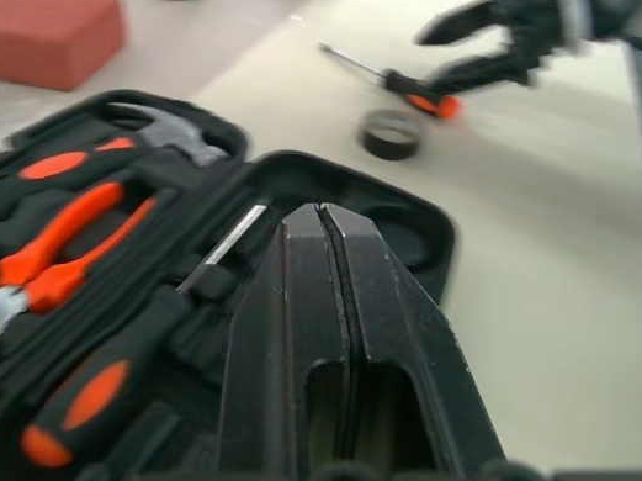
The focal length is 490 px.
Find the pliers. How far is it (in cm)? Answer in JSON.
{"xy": [32, 284], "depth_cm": 23.6}
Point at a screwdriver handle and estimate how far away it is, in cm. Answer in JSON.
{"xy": [88, 411], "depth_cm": 19.5}
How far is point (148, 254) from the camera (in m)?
0.255
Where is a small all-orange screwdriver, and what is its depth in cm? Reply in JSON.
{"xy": [444, 107], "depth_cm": 43.0}
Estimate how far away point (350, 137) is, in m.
0.405
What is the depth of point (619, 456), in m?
0.224
